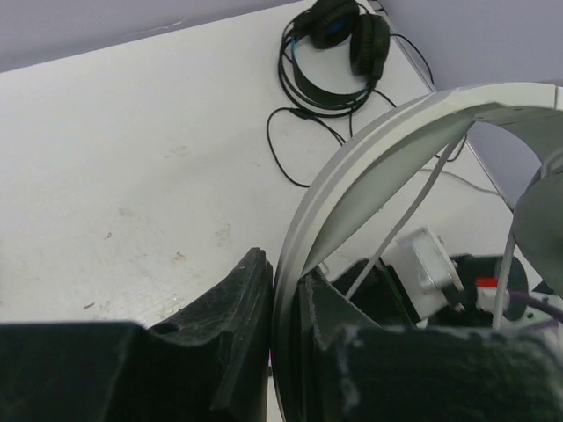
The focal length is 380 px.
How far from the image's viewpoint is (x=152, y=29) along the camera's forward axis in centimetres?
63.3

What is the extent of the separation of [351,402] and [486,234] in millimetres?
757

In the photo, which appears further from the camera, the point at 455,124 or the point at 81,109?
the point at 81,109

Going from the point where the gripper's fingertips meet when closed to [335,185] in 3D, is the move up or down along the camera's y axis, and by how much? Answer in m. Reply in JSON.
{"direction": "up", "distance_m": 0.027}

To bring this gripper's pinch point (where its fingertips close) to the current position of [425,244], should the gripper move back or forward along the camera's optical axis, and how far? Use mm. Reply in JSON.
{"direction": "forward", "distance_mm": 114}

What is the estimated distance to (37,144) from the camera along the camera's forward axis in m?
0.53

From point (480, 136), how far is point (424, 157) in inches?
29.42

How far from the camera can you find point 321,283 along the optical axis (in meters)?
0.10

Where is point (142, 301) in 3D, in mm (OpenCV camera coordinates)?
(-180, 117, 499)

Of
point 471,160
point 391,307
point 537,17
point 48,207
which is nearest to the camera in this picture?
point 391,307

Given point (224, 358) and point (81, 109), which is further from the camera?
point (81, 109)

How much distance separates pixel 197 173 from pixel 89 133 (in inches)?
6.30

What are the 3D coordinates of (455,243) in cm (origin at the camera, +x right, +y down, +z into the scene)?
(31.0, 5.9, 66.2)

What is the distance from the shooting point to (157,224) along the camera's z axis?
0.54 metres

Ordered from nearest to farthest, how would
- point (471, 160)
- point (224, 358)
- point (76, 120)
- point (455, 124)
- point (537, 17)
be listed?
point (224, 358)
point (455, 124)
point (76, 120)
point (537, 17)
point (471, 160)

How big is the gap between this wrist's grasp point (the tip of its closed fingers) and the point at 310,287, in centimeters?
4.8

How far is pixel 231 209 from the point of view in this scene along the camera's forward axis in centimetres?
57.1

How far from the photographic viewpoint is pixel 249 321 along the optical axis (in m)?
0.08

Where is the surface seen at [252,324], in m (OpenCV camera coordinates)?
(-0.007, 0.026, 0.086)

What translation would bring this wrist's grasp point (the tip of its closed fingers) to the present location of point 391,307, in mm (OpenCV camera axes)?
(85, 57, 146)

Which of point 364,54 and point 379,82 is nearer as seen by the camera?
point 364,54

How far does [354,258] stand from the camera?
1.965 ft

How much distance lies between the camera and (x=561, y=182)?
0.14 meters

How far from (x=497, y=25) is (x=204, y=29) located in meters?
0.52

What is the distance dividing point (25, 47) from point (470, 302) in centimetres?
64.7

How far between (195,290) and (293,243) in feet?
1.42

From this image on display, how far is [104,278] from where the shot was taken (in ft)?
1.63
